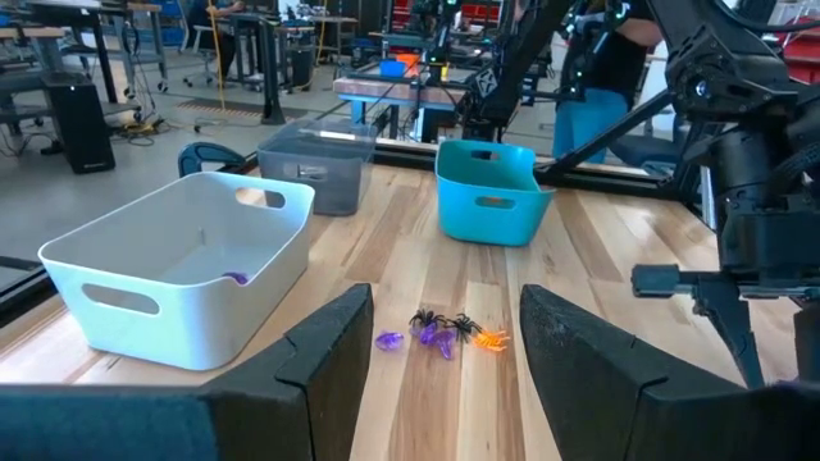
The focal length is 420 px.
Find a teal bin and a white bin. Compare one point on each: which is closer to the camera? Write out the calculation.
Teal bin: pixel (493, 200), depth: about 49.9 cm
White bin: pixel (126, 281), depth: about 26.5 cm
Comparison: 26.5 < 49.9
Closer to the camera: white bin
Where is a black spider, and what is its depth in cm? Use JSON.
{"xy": [465, 327], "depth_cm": 36.9}
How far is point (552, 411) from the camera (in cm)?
8.7
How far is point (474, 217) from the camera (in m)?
0.49
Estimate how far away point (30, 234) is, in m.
2.09
